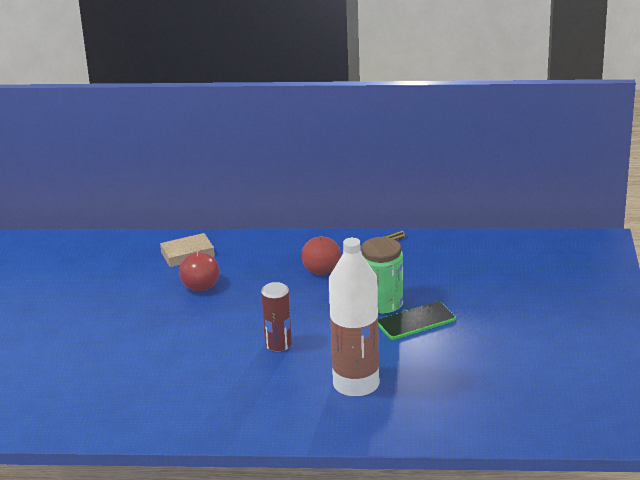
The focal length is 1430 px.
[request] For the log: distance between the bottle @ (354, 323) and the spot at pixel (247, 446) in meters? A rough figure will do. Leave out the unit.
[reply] 0.3
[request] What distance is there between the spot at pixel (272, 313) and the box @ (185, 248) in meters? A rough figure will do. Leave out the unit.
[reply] 0.4
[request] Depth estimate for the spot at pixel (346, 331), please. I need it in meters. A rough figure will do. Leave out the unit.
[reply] 2.6
